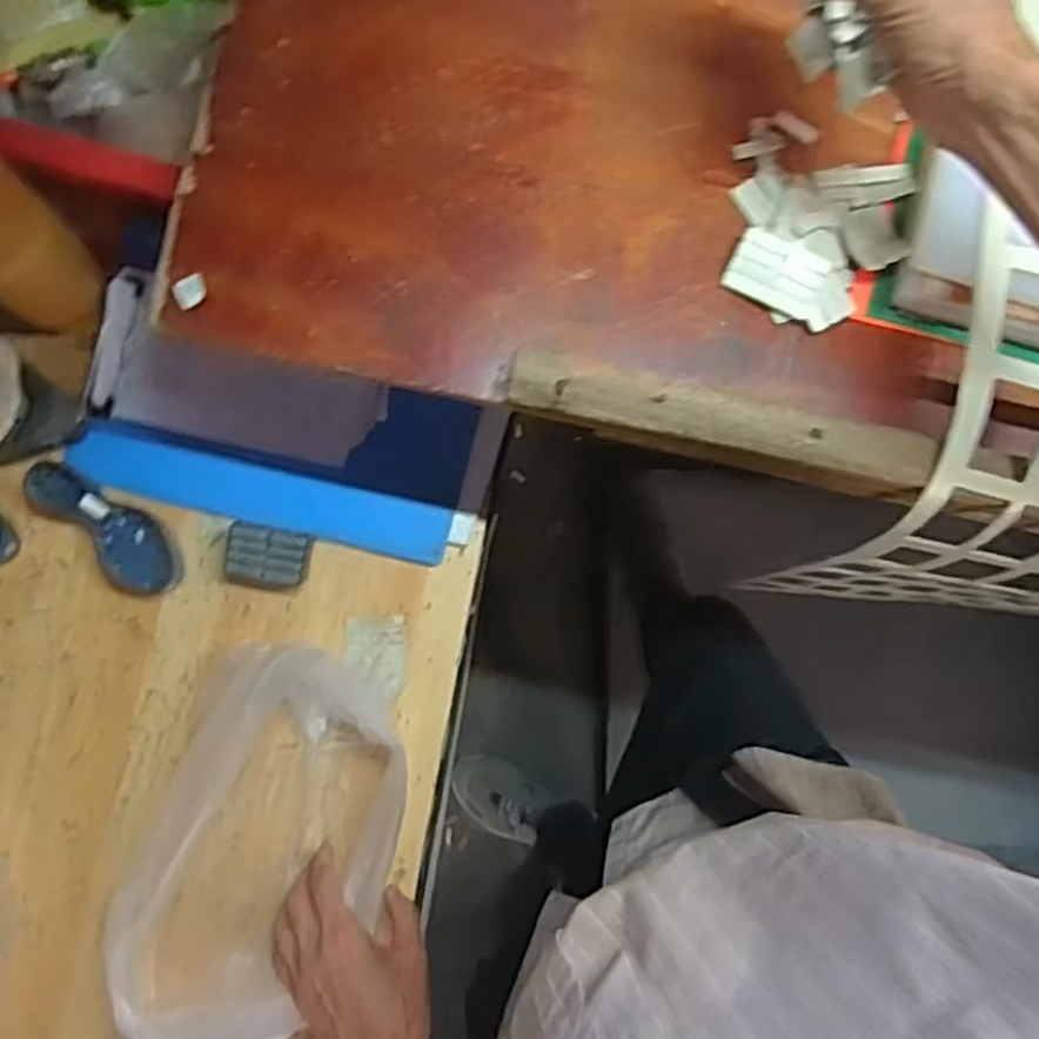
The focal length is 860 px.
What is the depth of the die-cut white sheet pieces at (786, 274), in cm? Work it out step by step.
Opposite edges: (719, 279), (853, 278)
Actual size: about 8.2 cm
Apparent size = sqrt((853 - 719)^2 + (279 - 278)^2) = 134 px
Distance = focal length * actual size / apparent size = 860 * 8.2 / 134 = 52.6 cm
